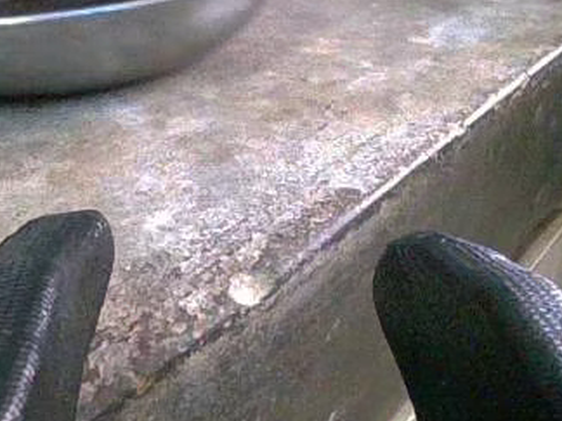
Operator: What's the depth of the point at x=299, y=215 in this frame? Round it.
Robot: 6 inches
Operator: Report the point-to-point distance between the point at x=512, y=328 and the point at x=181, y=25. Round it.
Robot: 6 inches
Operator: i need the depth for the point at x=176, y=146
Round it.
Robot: 7 inches
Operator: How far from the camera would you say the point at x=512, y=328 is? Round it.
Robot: 3 inches
